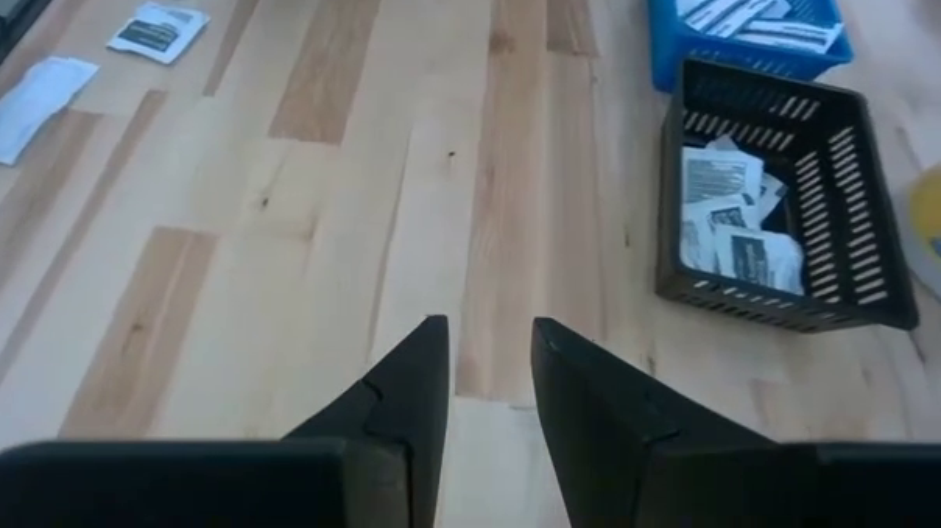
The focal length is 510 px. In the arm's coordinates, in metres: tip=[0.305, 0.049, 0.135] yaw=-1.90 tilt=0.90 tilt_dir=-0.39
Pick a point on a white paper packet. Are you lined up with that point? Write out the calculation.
White paper packet: pixel (59, 75)
Spot straight below the gripper: (445, 453)
Gap right in the image ≈ -0.252 m
Gap up in the image ≈ 0.224 m
Image right, in the arm's axes = (cos(yaw), sin(yaw)) = (cos(-1.90), sin(-1.90)) = (-0.323, -0.946)
Image up, in the arm's axes = (-sin(yaw), cos(yaw)) = (0.946, -0.323)
Move = gap right · image right + gap up · image up = -0.252 · (-0.323, -0.946) + 0.224 · (0.946, -0.323) = (0.293, 0.166) m
Goal = tip + move = (0.305, 0.049) + (0.293, 0.166) = (0.598, 0.215) m
Length of the move = √(0.293² + 0.166²) = 0.337 m
Lined up (within 0.02 m)? 0.337 ≥ 0.02, so no
